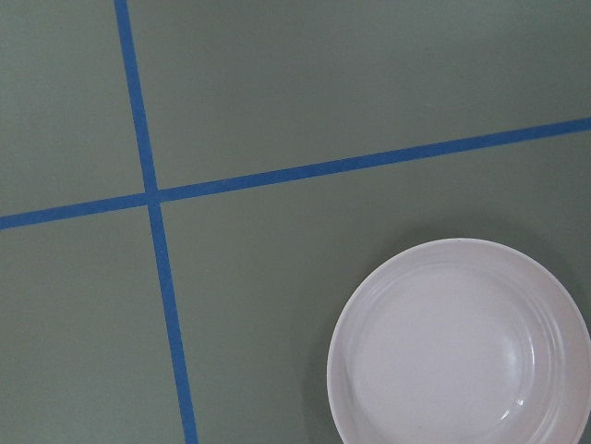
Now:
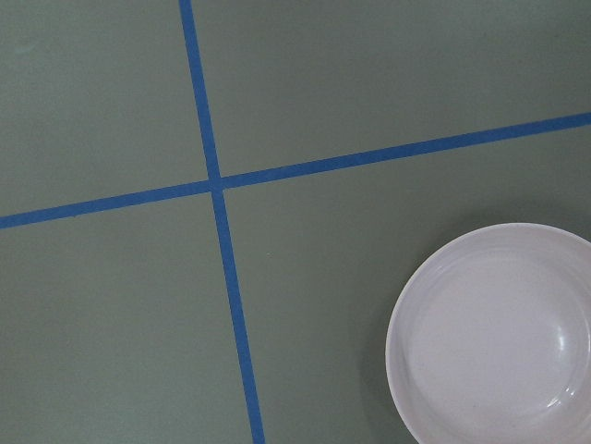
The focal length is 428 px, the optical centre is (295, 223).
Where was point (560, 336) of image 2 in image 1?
[508, 349]
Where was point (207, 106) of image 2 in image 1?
[144, 116]
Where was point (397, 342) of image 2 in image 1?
[340, 362]
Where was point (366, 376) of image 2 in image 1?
[309, 398]
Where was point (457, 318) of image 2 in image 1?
[401, 336]
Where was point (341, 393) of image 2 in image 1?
[283, 417]
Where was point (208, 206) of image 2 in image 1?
[144, 221]
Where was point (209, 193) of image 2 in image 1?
[145, 207]
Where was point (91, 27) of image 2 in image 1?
[22, 32]
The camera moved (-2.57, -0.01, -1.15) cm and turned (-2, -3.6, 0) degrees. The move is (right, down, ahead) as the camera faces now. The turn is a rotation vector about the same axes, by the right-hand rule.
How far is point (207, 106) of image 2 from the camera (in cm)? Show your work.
Match in image 1: (144, 116)
Lens distortion: small
Corrected for the turn = (144, 116) rotated by (2, 3.6, 0) degrees = (172, 102)
Shift in x = 172 - 207 = -35 px
Pixels from centre = 172 - 295 = -123 px
Depth = (focal length * move right - pixels from centre * move ahead) / shift = (428 * (-2.57) - (-123) * (-1.15)) / (-35) = (-1099.96 - 141.45) / (-35) = -1241.41 / (-35) = 35.5 cm
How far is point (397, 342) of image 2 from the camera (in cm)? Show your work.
Match in image 1: (340, 362)
Lens distortion: small
Corrected for the turn = (340, 362) rotated by (2, 3.6, 0) degrees = (367, 347)
Shift in x = 367 - 397 = -30 px
Pixels from centre = 367 - 295 = 72 px
Depth = (focal length * move right - pixels from centre * move ahead) / shift = (428 * (-2.57) - 72 * (-1.15)) / (-30) = (-1099.96 - (-82.8)) / (-30) = -1017.16 / (-30) = 33.9 cm
